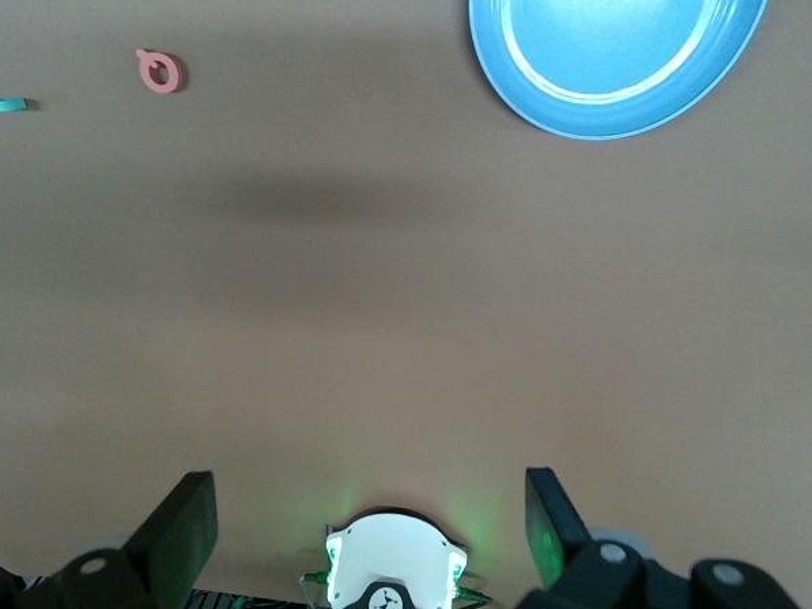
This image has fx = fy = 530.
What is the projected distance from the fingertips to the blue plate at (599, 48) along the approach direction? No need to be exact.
about 0.25 metres
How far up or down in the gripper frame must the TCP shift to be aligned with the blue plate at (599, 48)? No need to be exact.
up 0.21 metres
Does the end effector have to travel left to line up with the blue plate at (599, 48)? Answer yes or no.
no
